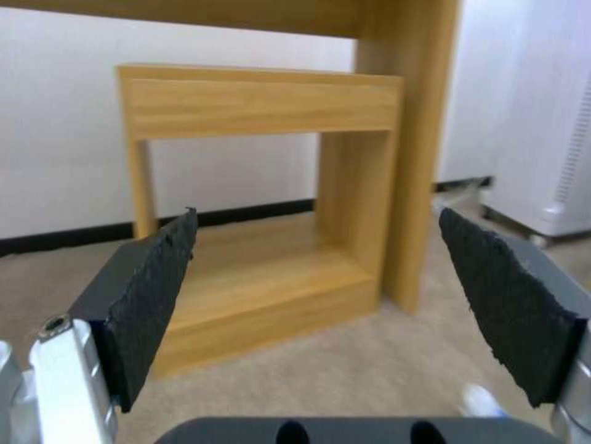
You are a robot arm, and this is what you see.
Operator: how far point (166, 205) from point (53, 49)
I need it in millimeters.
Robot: 480
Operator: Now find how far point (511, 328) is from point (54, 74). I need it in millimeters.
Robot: 1216
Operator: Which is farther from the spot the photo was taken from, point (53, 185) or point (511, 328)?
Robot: point (53, 185)
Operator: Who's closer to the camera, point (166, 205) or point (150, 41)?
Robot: point (150, 41)
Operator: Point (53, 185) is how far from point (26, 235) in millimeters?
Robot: 171
